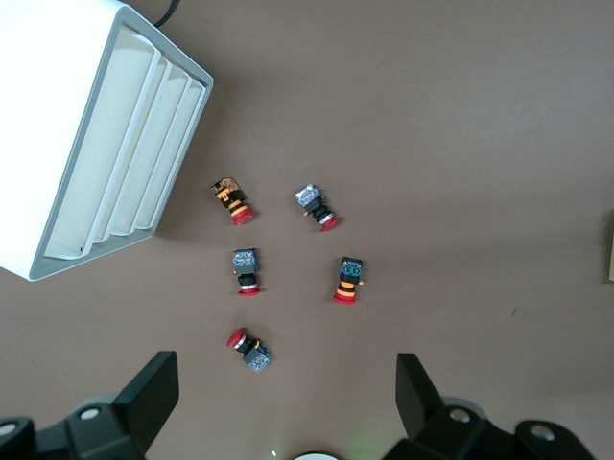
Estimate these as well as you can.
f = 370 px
less depth (the point at column 159, row 235 vs the point at column 85, row 25): the point at column 85, row 25
depth of the point at column 83, row 204: 407 mm
dist the point at column 72, row 177 to the point at column 316, row 341: 469 mm
depth to the point at column 38, row 49: 333 mm
the point at column 316, row 341 camera distance: 677 mm
estimated depth of the point at column 33, row 105: 342 mm
